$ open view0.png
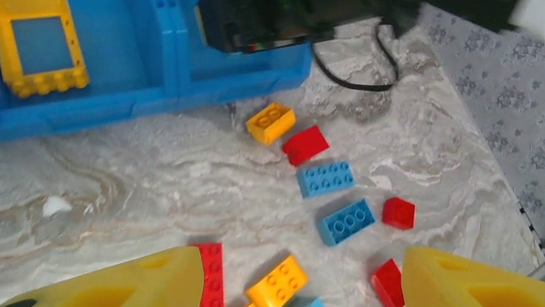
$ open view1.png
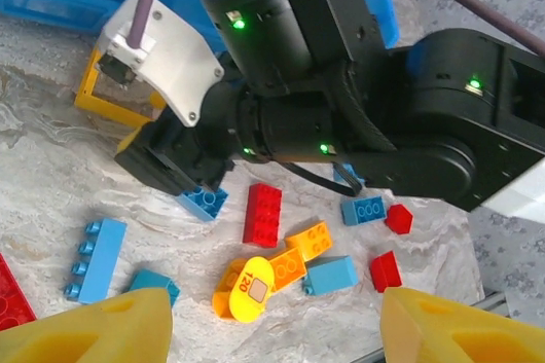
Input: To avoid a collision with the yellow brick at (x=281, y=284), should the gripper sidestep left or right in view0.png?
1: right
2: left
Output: 1
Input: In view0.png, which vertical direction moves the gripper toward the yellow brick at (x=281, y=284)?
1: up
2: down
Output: 2
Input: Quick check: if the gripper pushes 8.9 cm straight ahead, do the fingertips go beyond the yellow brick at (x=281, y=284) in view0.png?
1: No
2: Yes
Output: 1
